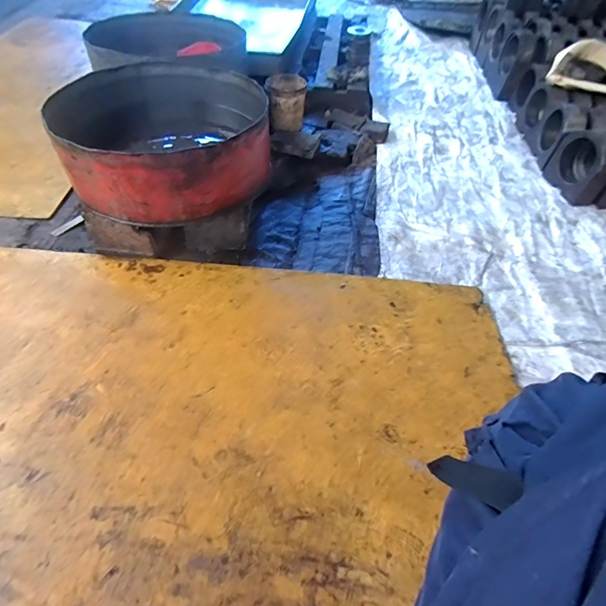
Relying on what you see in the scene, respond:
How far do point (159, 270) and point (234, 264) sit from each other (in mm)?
210

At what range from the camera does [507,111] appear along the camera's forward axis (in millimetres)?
1828

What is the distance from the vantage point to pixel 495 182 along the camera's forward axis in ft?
4.974

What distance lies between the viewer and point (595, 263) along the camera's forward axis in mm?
1238

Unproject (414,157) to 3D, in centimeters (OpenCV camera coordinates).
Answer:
(45.2, -59.0, 160.0)

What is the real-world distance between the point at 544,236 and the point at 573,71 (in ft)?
2.570

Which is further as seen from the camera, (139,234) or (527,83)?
(527,83)

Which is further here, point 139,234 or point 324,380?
point 139,234

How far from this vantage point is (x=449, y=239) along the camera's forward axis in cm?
130.8

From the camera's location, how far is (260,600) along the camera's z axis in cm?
66.9

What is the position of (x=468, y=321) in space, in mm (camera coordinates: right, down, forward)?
(449, 50, 1075)

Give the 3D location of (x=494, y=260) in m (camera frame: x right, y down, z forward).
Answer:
(0.608, -0.135, 1.256)

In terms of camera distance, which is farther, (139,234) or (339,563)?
(139,234)

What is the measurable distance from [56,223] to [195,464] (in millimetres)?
905

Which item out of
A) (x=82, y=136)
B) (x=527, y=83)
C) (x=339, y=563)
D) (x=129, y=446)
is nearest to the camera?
(x=339, y=563)

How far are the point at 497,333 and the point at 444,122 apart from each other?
3.743ft

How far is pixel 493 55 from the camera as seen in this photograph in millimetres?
2040

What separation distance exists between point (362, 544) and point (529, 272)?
3.082 feet

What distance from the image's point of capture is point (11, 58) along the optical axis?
2.004 meters

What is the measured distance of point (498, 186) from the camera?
4.924 ft

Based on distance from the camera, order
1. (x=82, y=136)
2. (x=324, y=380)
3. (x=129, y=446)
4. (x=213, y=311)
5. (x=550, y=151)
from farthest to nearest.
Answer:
1. (x=550, y=151)
2. (x=82, y=136)
3. (x=213, y=311)
4. (x=324, y=380)
5. (x=129, y=446)

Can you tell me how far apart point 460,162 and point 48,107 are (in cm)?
143.9

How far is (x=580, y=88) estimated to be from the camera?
157.2 cm
